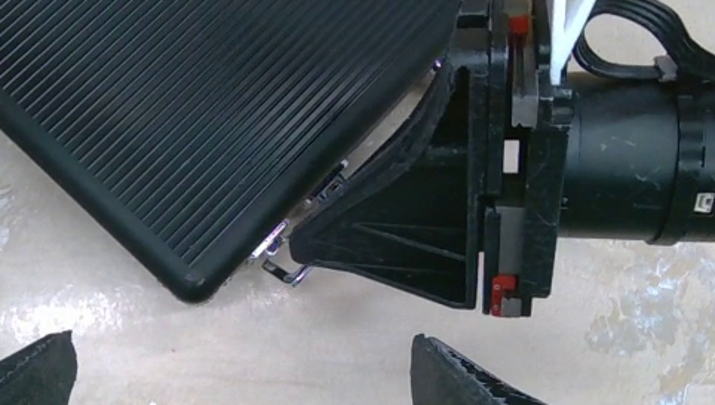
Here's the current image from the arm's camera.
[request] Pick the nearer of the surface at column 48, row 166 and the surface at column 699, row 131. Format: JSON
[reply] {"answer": "surface at column 699, row 131"}
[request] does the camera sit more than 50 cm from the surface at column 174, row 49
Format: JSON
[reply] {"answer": false}
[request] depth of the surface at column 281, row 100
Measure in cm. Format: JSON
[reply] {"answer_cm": 31}
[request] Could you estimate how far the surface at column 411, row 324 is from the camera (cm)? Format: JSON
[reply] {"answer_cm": 37}
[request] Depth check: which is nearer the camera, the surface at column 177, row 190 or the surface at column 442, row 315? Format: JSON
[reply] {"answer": "surface at column 177, row 190"}
